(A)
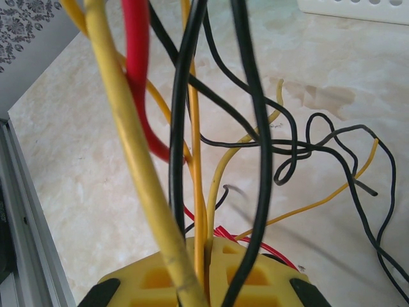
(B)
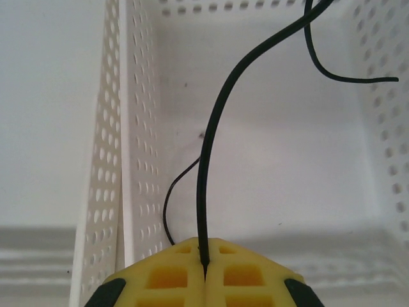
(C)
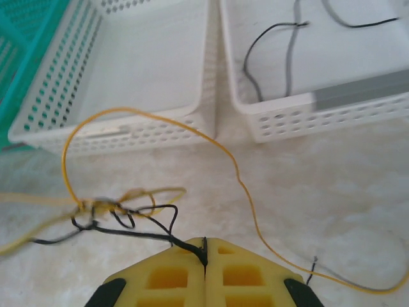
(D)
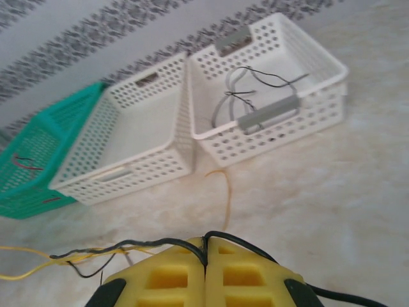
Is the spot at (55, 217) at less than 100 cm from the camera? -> Yes.
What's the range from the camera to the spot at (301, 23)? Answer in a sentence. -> The spot at (301, 23) has a depth from the camera of 55.0 cm.
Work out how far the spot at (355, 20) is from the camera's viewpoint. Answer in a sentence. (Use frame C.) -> The camera is separated from the spot at (355, 20) by 31.9 cm.
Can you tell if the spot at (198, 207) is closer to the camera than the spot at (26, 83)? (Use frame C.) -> Yes.
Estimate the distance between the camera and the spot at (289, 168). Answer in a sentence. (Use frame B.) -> From the lens, the spot at (289, 168) is about 22.6 cm away.
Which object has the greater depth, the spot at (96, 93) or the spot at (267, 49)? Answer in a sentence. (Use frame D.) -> In terms of distance to the camera, between the spot at (96, 93) and the spot at (267, 49) the larger belongs to the spot at (96, 93).
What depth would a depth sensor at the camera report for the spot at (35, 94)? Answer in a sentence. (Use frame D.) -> The spot at (35, 94) lies at roughly 72.4 cm from the camera.
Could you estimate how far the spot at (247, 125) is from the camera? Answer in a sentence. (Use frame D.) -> Relative to the camera, the spot at (247, 125) sits at a depth of 32.0 cm.
